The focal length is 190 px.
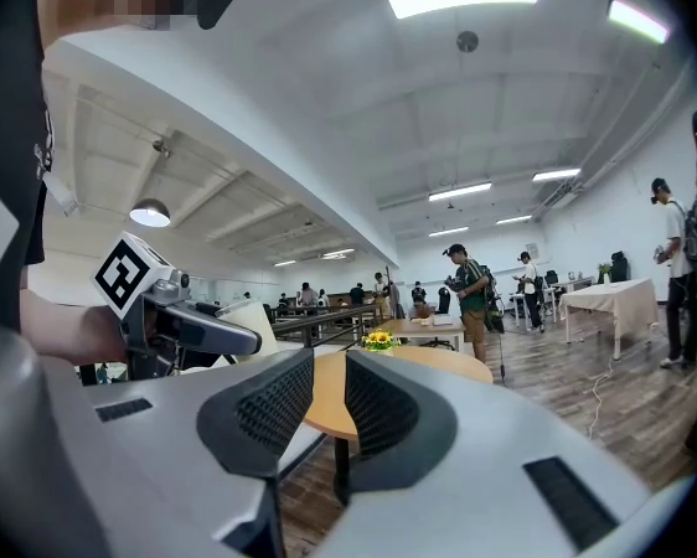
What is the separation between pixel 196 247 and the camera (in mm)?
5384

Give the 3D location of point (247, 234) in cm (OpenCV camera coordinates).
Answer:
(-337.7, -144.5, 563.2)

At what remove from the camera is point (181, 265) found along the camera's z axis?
4902 mm

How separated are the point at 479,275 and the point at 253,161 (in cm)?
247.9

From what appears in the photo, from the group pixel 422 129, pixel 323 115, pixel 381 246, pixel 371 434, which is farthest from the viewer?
pixel 381 246

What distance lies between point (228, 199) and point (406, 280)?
619.6 centimetres

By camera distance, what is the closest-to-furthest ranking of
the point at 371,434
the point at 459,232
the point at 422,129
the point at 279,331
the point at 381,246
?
the point at 371,434 < the point at 279,331 < the point at 422,129 < the point at 381,246 < the point at 459,232

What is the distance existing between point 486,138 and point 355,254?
5151 millimetres

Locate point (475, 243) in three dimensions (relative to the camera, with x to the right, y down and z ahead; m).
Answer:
(4.402, -1.136, 5.813)

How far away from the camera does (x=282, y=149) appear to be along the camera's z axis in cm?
130.0

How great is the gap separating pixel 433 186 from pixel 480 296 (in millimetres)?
3331

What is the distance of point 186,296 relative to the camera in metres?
0.190

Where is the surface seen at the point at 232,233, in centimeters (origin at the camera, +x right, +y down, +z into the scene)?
(-384.6, -146.5, 543.6)

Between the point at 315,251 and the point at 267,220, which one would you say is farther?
the point at 315,251

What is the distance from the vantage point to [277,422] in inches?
2.80

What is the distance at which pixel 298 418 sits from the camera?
8.6 centimetres

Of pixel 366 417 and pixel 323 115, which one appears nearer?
pixel 366 417

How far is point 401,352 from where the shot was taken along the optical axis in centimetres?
119.1

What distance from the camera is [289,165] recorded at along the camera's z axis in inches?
54.70

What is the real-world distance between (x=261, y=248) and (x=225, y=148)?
614.4 centimetres

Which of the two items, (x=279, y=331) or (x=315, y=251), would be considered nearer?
(x=279, y=331)

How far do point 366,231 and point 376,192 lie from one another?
1.575 m

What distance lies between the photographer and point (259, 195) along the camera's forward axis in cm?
382.1
